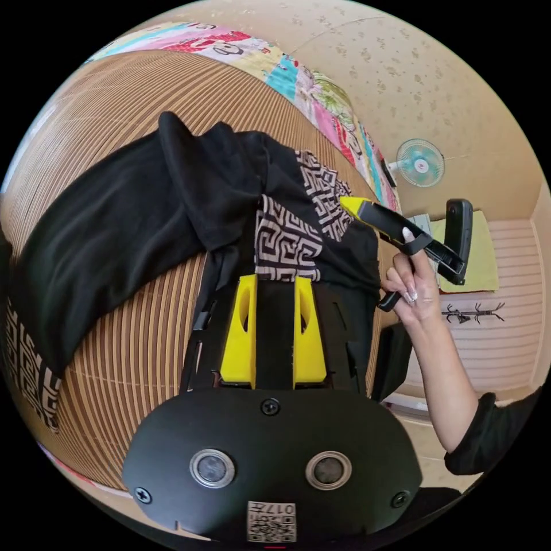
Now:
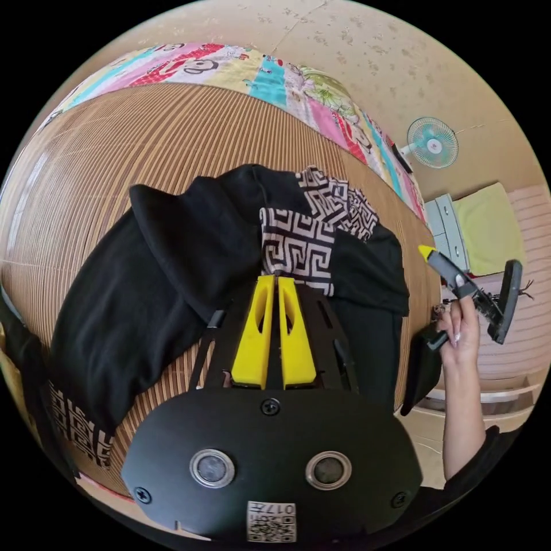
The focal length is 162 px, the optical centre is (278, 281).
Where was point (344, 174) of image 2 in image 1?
[333, 167]
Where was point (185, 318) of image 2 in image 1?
[180, 229]
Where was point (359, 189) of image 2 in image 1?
[345, 182]
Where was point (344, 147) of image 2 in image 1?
[337, 147]
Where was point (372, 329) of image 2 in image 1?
[348, 304]
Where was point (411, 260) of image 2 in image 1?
[384, 258]
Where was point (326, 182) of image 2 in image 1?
[319, 166]
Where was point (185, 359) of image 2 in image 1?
[165, 281]
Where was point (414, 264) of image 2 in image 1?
[386, 263]
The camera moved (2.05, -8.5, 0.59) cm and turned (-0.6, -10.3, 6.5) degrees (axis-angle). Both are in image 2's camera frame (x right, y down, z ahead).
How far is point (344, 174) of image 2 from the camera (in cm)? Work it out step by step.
In image 1: (333, 167)
Lens distortion: too large to triangulate
Depth ≈ 37.3 cm
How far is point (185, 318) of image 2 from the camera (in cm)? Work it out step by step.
In image 1: (180, 229)
Lens distortion: too large to triangulate
Depth ≈ 15.9 cm
